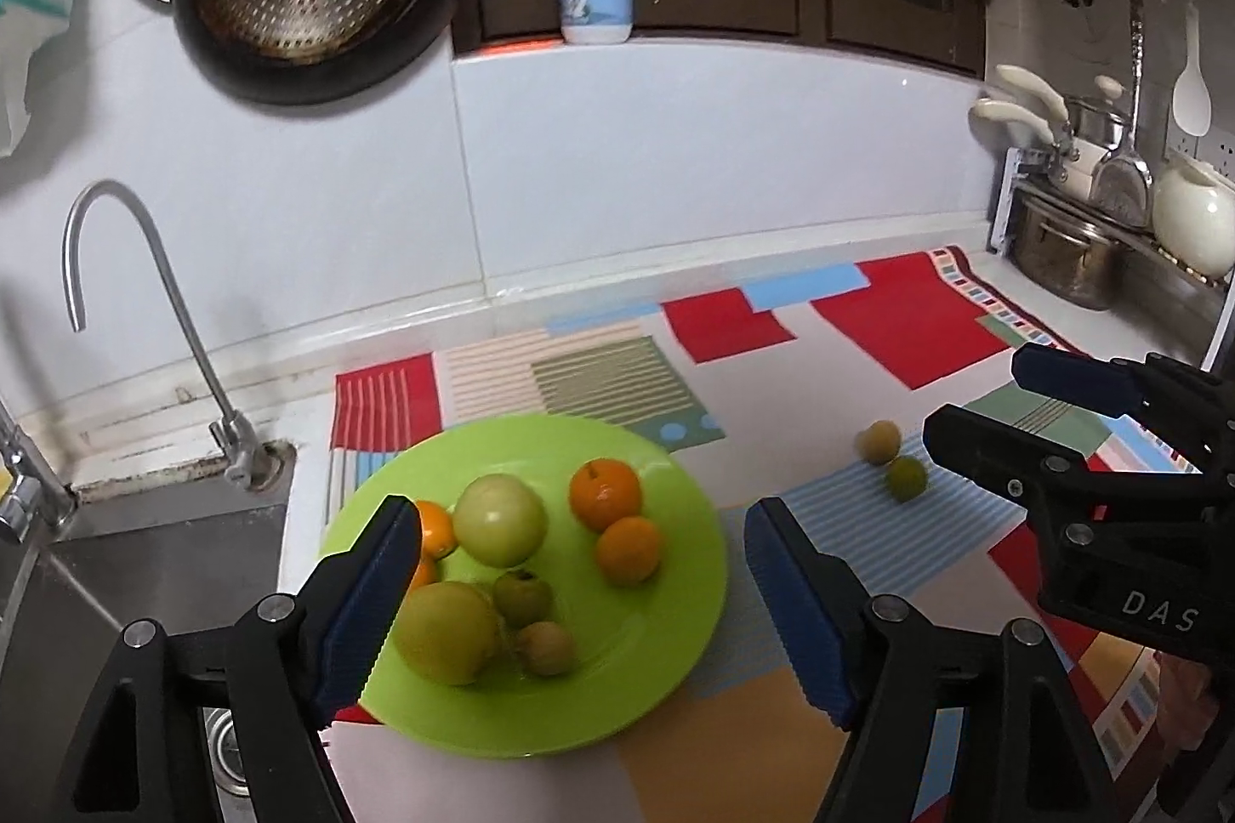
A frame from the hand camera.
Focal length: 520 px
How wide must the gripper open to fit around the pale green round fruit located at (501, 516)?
Approximately 4.8 centimeters.
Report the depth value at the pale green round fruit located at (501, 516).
Depth: 25.1 centimeters.
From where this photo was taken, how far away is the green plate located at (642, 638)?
Its depth is about 21.9 centimeters.
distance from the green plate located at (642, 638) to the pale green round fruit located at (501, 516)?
9.2 centimeters or so.
